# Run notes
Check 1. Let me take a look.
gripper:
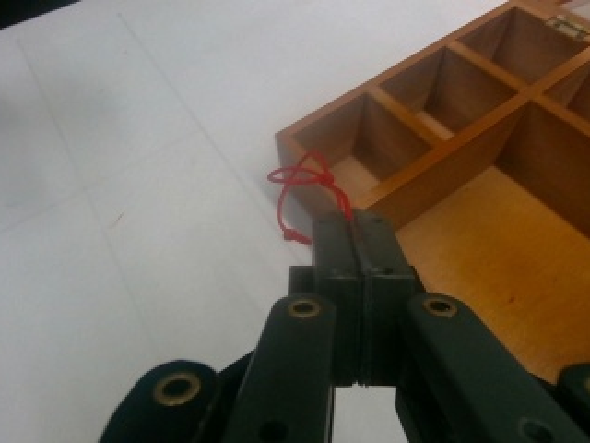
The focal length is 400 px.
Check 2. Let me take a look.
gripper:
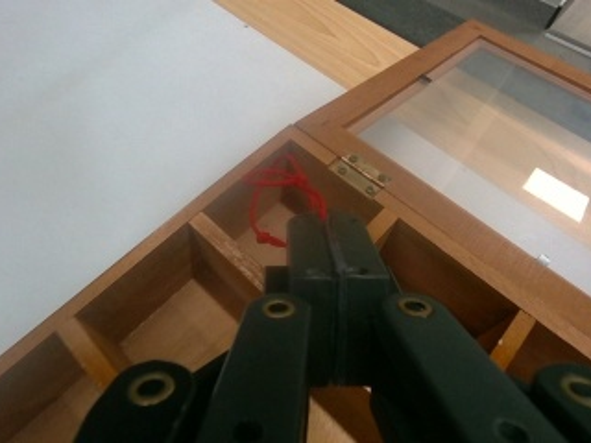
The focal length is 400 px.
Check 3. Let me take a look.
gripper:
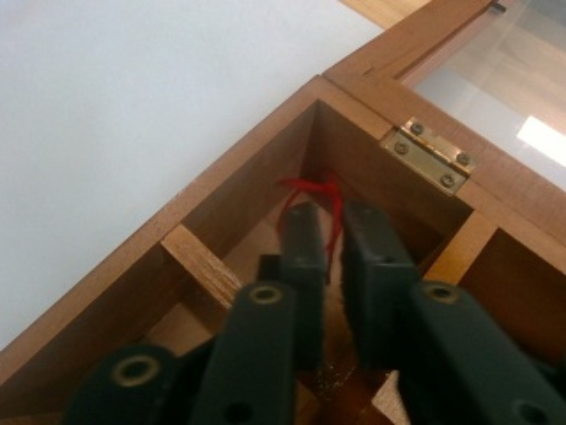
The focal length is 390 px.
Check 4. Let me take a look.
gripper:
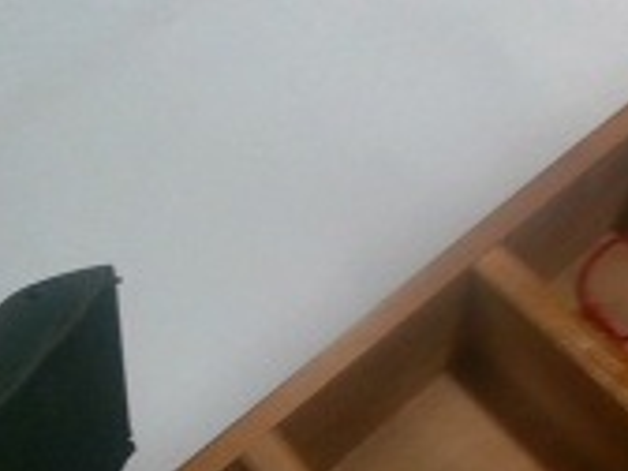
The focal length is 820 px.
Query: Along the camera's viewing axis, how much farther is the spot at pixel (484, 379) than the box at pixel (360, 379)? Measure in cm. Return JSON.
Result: {"result_cm": 2.9}
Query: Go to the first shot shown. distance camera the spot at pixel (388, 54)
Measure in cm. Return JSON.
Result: {"result_cm": 32.3}
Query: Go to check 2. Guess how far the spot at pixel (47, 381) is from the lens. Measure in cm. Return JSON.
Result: {"result_cm": 16.2}
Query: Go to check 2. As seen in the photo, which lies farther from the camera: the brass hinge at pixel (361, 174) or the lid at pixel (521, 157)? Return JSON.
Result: {"result": "lid"}
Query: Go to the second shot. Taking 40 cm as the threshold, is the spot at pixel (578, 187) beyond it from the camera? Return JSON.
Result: {"result": false}
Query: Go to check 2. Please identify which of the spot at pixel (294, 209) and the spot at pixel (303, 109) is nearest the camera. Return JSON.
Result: {"result": "spot at pixel (294, 209)"}
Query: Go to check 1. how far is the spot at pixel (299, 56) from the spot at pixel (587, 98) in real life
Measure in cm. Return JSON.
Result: {"result_cm": 21.0}
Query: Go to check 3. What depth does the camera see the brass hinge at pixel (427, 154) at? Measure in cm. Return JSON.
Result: {"result_cm": 11.1}
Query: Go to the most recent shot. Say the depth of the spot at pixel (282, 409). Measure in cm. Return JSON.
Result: {"result_cm": 16.6}
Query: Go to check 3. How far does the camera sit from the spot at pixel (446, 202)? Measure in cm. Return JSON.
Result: {"result_cm": 10.7}
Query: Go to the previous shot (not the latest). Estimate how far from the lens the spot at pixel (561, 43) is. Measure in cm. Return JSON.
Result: {"result_cm": 20.6}
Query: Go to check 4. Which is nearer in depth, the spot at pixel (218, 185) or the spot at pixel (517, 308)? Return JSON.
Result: {"result": "spot at pixel (517, 308)"}
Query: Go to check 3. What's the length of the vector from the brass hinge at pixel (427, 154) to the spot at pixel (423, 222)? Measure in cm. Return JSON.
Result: {"result_cm": 2.2}
